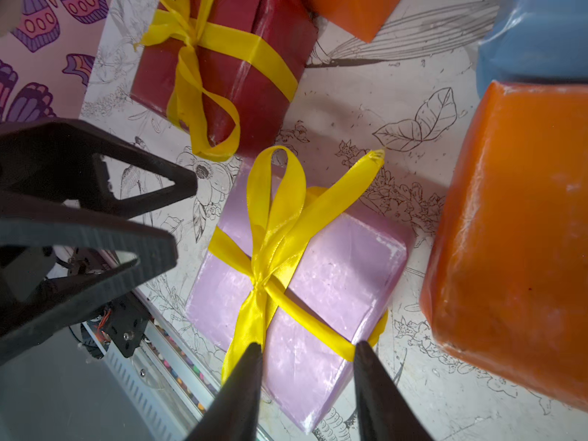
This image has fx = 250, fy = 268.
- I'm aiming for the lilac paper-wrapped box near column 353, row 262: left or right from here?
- right
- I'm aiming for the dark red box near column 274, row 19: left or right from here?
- left
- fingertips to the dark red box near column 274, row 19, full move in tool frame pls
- left by 1.0 inches, up by 5.1 inches, forward by 6.8 inches
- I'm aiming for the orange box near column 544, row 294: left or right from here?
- right
